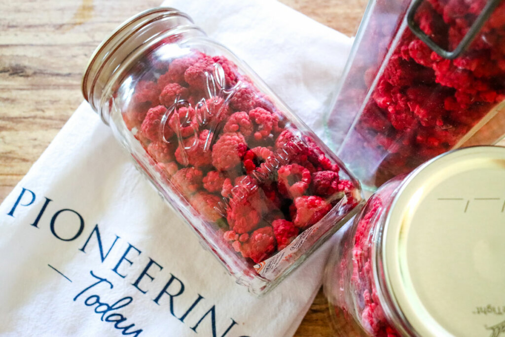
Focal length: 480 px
[INFO] the jar rim seen at column 120, row 46 long side: 7 centimeters
[INFO] the jar neck seen at column 130, row 48 tip-to-tip length: 8 centimeters
[INFO] the quart mason jar seen at column 219, row 147 range from camera: 26 centimeters
[INFO] required jaw opening for the quart mason jar seen at column 219, row 147: 9 centimeters
[INFO] the freeze dried raspberry seen at column 246, row 206 distance from viewpoint: 26 centimeters
[INFO] estimated width of the freeze dried raspberry seen at column 246, row 206: 2 centimeters
[INFO] the freeze dried raspberry seen at column 246, row 206 longest visible dimension: 3 centimeters
